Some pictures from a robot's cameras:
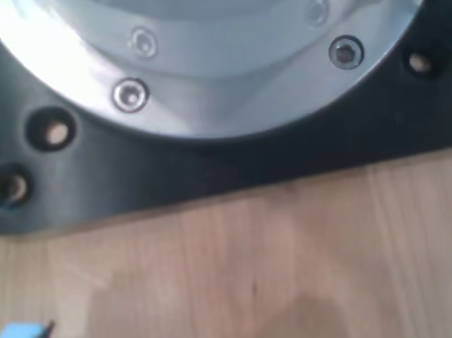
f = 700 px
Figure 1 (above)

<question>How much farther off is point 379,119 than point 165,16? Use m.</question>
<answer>0.074m</answer>
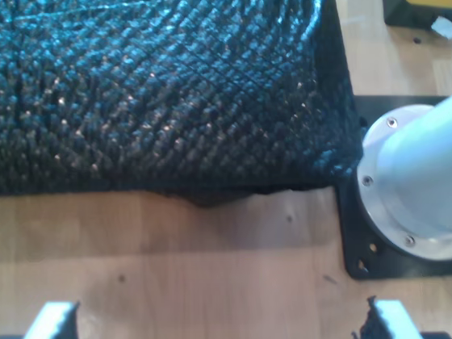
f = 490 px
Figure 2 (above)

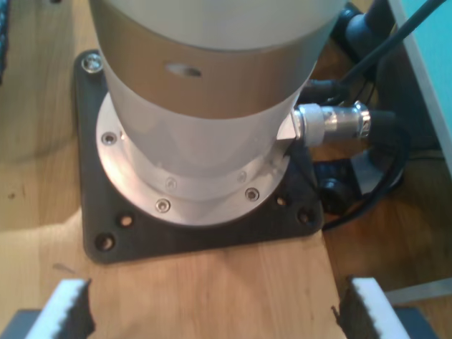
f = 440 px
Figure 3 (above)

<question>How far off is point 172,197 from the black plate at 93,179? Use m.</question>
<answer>0.062m</answer>
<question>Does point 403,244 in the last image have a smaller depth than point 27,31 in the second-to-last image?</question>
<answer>no</answer>
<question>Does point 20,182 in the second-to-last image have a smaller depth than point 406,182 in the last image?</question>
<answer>yes</answer>
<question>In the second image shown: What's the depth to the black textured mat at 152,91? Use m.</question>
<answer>0.279m</answer>
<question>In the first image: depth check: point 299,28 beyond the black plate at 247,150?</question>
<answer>no</answer>
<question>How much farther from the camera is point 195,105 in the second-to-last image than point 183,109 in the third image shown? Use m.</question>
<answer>0.140m</answer>
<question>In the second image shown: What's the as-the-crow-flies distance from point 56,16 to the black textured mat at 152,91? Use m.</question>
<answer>0.069m</answer>
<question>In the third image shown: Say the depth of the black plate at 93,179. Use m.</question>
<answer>0.266m</answer>
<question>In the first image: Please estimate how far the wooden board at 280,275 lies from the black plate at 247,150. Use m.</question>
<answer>0.035m</answer>
